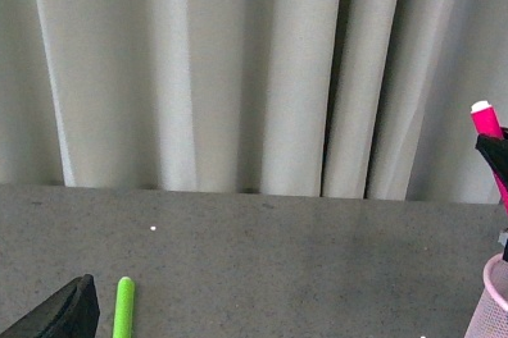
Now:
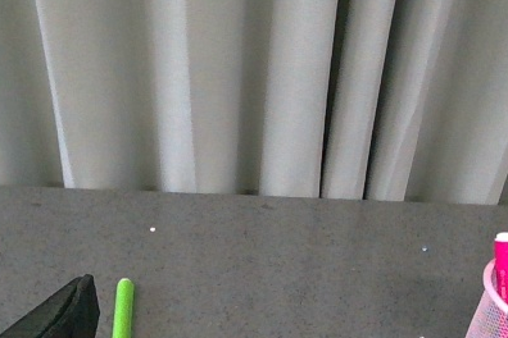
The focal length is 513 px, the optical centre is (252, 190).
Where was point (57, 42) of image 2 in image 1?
[57, 41]
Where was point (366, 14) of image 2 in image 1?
[367, 13]
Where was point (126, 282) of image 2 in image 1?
[127, 281]
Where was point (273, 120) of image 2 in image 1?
[274, 119]
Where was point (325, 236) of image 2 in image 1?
[325, 235]
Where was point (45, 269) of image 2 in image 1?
[46, 268]
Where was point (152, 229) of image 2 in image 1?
[152, 228]
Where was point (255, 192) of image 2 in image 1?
[256, 191]
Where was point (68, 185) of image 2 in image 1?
[69, 183]
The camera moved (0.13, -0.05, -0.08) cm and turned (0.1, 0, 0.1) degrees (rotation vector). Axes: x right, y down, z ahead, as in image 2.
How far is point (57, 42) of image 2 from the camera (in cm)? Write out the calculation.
Same point in image 1: (57, 41)
Lens distortion: small
With the camera's turn undone = (57, 41) rotated by (-0.1, 0, -0.1) degrees = (57, 42)
Shift in x = 57 - 57 = 0 px, too small to triangulate
Depth ≈ 54.6 cm
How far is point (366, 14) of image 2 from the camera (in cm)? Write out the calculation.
Same point in image 1: (367, 13)
Lens distortion: small
With the camera's turn undone = (367, 13) rotated by (-0.1, 0, -0.1) degrees = (367, 14)
Shift in x = 367 - 366 = 1 px, too small to triangulate
Depth ≈ 53.7 cm
